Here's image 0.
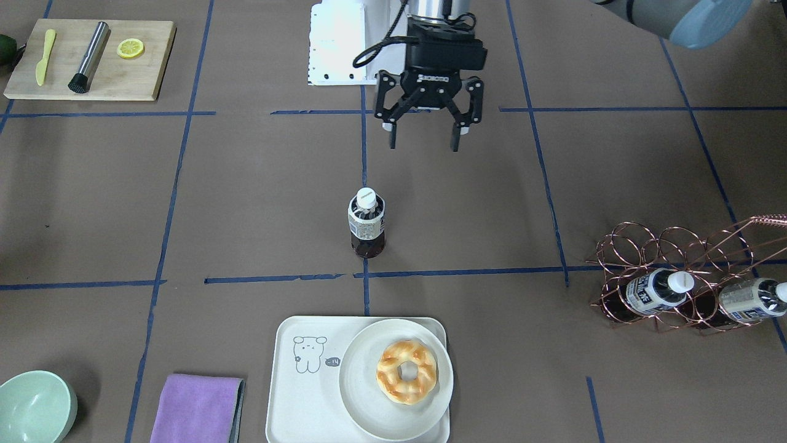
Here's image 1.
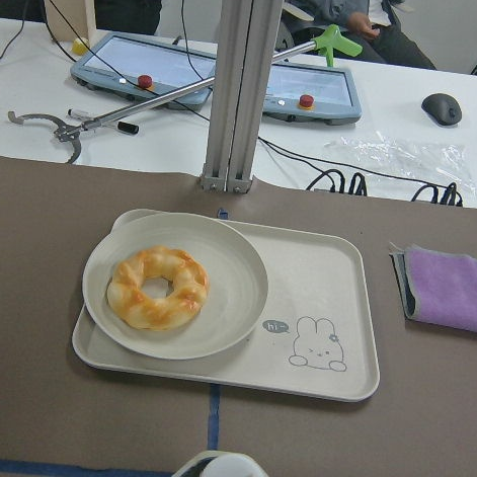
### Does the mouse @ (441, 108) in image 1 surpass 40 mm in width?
yes

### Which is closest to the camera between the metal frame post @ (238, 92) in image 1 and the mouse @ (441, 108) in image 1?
the metal frame post

